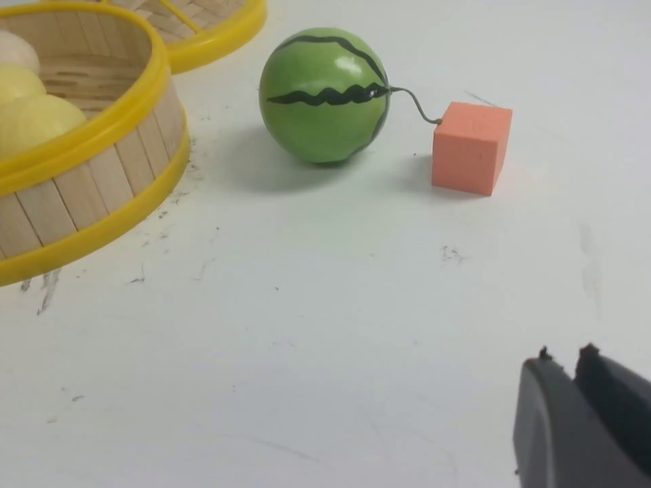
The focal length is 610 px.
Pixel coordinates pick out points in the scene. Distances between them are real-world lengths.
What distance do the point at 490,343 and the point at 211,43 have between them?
341 mm

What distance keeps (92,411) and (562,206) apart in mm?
257

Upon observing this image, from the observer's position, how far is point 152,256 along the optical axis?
33.2cm

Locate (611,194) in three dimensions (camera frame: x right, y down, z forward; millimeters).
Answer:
(157, -27, 341)

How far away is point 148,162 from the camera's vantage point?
34.6 cm

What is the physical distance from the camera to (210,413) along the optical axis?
0.26 meters

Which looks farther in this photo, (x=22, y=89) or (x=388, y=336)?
(x=22, y=89)

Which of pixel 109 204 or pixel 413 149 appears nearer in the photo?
pixel 109 204

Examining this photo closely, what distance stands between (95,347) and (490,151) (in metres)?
0.22

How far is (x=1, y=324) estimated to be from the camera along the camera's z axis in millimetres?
303

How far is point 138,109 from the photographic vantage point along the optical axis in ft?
1.08

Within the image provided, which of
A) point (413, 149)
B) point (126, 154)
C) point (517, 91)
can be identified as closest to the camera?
point (126, 154)

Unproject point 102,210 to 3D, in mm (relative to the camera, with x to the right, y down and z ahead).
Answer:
(-120, -18, 330)

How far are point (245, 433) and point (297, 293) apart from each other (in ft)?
0.26

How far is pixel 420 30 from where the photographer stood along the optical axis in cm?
50.9

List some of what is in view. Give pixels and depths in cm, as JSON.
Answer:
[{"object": "basket", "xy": [32, 211], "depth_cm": 30.6}]

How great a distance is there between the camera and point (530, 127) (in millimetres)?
395

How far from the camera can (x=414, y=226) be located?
33.3 cm
